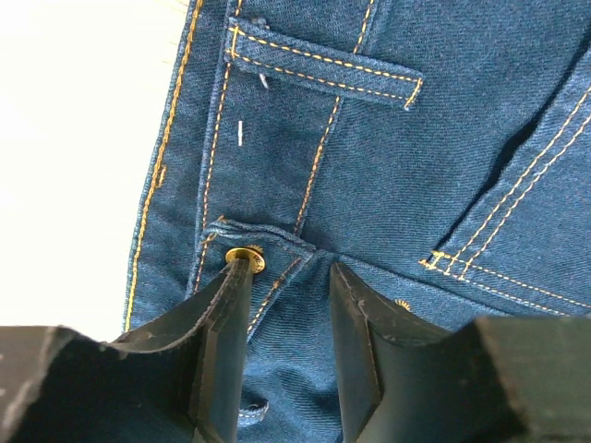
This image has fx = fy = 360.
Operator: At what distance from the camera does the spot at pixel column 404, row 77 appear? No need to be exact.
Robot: About 0.11 meters.
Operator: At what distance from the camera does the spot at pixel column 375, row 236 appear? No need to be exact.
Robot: About 0.13 meters.
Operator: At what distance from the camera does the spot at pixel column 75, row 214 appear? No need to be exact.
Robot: About 0.15 meters.
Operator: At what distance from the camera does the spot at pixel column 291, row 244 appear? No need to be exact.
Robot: About 0.13 meters.
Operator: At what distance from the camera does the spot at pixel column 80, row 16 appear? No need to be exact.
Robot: About 0.11 meters.
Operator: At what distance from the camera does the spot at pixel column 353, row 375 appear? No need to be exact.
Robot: About 0.09 meters.
